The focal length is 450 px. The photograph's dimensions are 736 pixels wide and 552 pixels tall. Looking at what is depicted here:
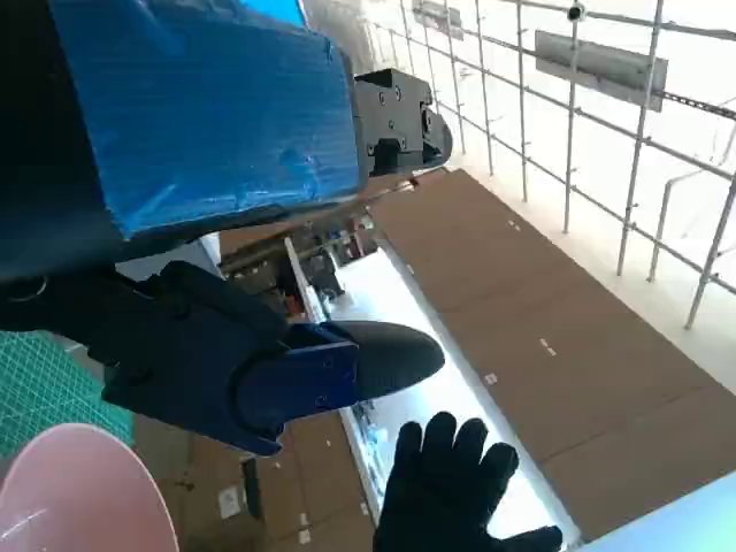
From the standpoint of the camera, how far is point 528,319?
2475 millimetres

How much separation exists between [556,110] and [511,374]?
223.9 cm

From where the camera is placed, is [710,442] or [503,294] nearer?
[710,442]

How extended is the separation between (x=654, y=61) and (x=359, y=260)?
2.389 metres

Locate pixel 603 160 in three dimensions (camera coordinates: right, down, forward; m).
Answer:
(1.670, -0.836, 3.162)

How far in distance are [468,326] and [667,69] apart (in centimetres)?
180.9

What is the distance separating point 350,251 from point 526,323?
2017 millimetres

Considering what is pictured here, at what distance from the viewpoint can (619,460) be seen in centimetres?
179.2

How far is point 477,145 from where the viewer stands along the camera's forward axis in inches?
178.15

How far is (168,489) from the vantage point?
6.207 ft

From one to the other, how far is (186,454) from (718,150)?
3231mm

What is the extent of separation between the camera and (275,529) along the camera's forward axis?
1917mm

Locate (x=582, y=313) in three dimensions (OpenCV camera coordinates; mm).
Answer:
(1149, 184, 2391)

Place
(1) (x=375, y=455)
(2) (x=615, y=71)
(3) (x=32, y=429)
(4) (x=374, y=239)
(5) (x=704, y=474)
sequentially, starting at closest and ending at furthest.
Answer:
(3) (x=32, y=429) → (5) (x=704, y=474) → (1) (x=375, y=455) → (2) (x=615, y=71) → (4) (x=374, y=239)

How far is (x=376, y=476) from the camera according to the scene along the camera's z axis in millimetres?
2125

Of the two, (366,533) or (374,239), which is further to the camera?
(374,239)

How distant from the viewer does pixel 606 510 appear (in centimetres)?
167.7

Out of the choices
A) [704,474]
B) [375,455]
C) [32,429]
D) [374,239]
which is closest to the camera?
[32,429]

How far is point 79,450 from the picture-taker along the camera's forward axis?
31.7 cm

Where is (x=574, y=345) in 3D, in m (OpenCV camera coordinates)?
(1.044, 0.336, 2.257)

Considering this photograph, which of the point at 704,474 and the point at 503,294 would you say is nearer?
the point at 704,474

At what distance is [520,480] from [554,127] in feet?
8.771

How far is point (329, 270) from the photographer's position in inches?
140.14
